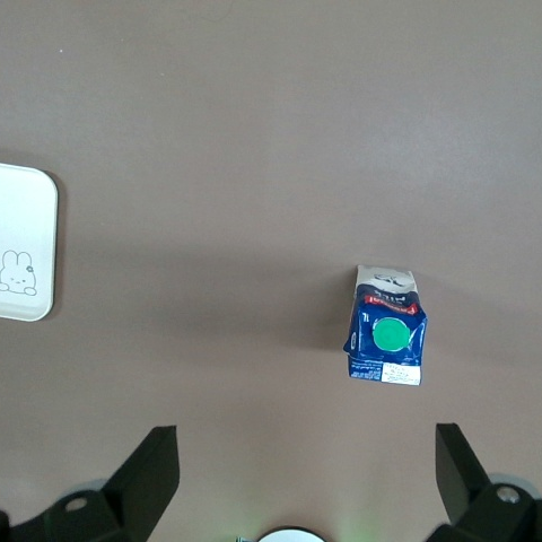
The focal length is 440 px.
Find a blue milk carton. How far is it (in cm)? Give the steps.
Pixel: (384, 344)
Opposite edges: (352, 321), (425, 329)
Size in the image = sqrt((425 - 352)**2 + (329 - 321)**2) = 73 px
Physical size ~ 7.2 cm
Distance = focal length * physical size / size in the image = 440 * 7.2 / 73 = 43.4 cm
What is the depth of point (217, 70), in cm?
57.2
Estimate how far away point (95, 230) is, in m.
0.615
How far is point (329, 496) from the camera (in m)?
0.676
